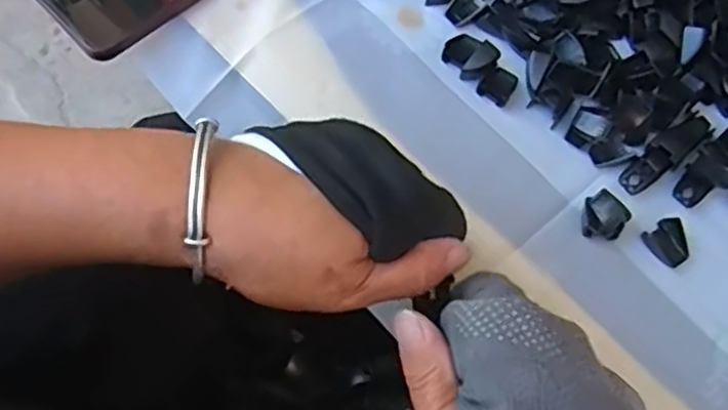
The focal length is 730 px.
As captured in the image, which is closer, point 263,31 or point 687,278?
point 687,278

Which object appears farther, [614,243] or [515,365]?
[614,243]

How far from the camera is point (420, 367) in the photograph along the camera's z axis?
0.911 feet

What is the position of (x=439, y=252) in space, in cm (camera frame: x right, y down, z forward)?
(3.1, 1.9, 29.3)

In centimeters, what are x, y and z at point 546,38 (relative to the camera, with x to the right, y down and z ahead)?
(10.3, -9.4, 40.9)

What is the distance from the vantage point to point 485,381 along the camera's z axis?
0.261 m

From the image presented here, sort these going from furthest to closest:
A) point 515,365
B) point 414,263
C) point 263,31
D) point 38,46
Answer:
point 38,46 → point 263,31 → point 414,263 → point 515,365

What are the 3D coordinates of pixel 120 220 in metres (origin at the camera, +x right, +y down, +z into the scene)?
(-0.088, 0.006, 0.262)

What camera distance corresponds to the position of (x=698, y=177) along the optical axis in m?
0.385

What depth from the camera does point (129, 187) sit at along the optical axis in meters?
0.263

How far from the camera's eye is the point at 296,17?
413 millimetres

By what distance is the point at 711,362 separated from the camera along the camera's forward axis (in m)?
0.354

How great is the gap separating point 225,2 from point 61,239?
0.209m

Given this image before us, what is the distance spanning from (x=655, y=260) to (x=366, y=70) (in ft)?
0.605

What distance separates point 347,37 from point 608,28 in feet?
0.499

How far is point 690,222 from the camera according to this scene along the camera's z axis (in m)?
0.379

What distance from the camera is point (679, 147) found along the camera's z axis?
1.236 feet

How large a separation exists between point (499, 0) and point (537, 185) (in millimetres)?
115

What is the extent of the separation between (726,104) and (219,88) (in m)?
0.282

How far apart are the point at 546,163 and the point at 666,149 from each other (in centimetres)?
6.2

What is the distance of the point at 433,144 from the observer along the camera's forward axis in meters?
0.393

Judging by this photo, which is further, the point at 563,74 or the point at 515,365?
the point at 563,74

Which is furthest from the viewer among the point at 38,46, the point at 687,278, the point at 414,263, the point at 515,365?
the point at 38,46
